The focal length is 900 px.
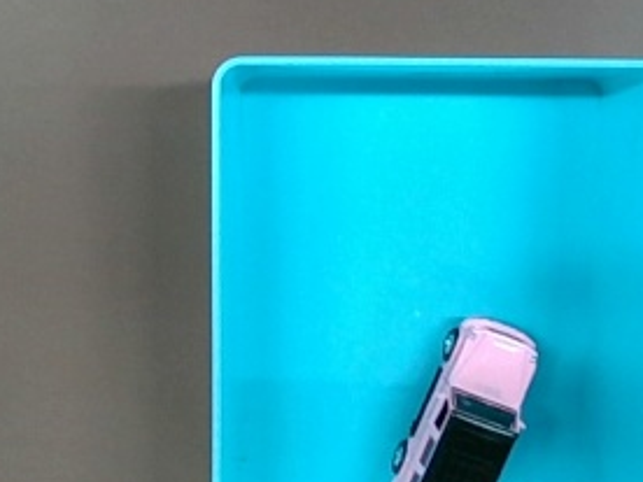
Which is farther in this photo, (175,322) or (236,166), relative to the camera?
(175,322)

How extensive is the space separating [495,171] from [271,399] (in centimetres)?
20.1

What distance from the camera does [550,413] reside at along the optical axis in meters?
0.595

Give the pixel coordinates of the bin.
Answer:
(450,80)

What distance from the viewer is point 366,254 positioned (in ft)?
1.865

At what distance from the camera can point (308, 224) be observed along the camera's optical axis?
0.562 metres

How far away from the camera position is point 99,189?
0.549 m

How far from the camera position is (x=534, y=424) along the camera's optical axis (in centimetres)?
59.7

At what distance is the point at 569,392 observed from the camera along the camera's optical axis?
1.946 feet

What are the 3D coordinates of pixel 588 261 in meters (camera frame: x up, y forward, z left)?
(-0.012, 0.577, -0.165)

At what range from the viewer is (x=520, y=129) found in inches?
21.99

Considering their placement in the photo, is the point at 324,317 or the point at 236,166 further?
the point at 324,317

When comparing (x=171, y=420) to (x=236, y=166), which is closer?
(x=236, y=166)

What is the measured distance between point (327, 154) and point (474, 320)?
0.447 feet

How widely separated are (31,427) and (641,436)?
1.205ft

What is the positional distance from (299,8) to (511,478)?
0.330m

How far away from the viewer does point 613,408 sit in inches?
21.76

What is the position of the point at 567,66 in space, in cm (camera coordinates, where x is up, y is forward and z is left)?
(8.7, 45.3, -12.2)
